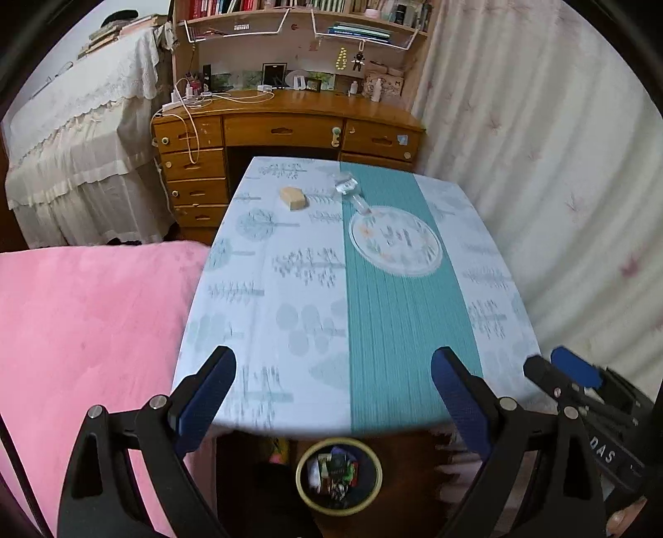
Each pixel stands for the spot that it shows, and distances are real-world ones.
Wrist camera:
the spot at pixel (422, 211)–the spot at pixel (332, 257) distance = 29.2 cm
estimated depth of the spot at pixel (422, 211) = 59.3 cm
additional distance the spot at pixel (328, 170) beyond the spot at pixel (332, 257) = 19.1 cm
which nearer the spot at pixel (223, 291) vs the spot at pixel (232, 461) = The spot at pixel (223, 291)
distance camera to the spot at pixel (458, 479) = 63.4 cm
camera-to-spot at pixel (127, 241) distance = 111.4 cm
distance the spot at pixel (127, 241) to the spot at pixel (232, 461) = 126.7 cm
